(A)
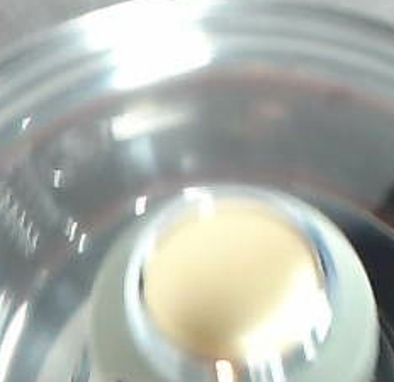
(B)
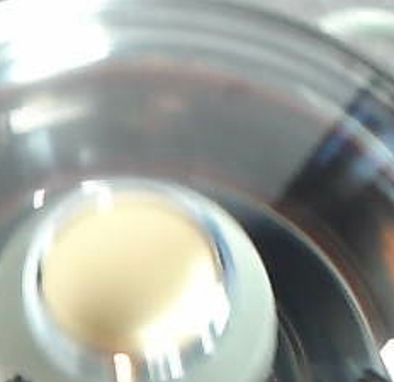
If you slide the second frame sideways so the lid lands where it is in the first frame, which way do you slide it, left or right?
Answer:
right
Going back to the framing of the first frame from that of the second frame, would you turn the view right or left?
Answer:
left
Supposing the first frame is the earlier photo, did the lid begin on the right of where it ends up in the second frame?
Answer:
yes
